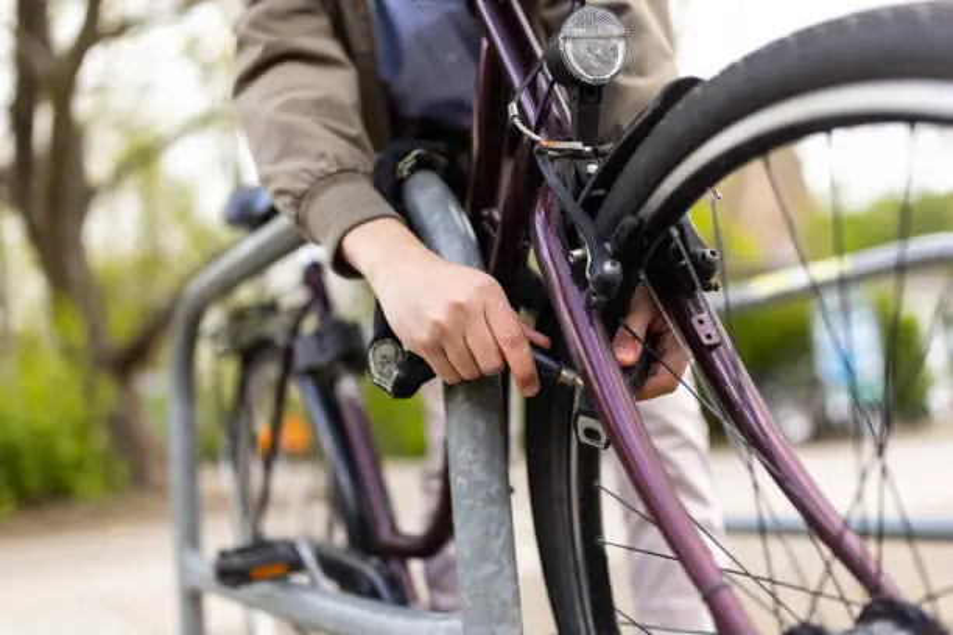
How far should the jaws open to grab the jacket cuff?
Answer: About 0.10 metres.
Along the viewing direction, how far away is the jacket cuff?
Answer: About 1.81 metres.
